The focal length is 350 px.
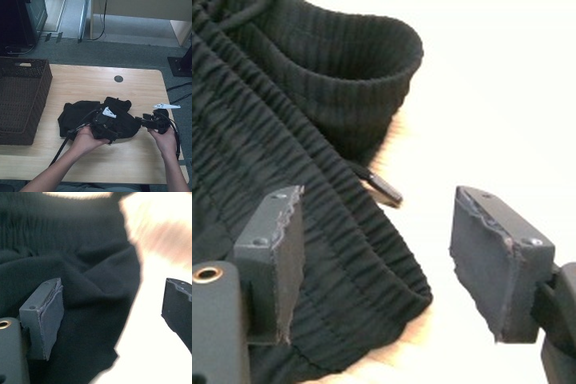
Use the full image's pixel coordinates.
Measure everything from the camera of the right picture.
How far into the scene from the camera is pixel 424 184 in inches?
7.08

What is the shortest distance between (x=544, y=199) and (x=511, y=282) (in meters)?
0.110

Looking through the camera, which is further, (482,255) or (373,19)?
(373,19)

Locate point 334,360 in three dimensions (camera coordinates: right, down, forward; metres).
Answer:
(-0.020, 0.069, 0.140)

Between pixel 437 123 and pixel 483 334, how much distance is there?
0.109 meters

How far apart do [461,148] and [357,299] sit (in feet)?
0.312

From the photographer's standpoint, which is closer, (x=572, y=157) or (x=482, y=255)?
(x=482, y=255)

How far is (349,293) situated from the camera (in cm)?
14.0

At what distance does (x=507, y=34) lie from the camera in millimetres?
215

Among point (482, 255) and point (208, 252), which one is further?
point (208, 252)

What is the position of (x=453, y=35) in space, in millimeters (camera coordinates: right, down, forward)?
(43, -98, 224)

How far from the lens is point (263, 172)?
0.169 meters

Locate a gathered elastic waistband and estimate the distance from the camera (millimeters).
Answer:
[252,136], 169 millimeters

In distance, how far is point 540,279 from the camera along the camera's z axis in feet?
0.219

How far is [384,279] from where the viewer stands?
140mm

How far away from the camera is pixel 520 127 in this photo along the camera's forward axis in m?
0.185

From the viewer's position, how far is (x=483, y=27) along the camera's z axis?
0.221 m
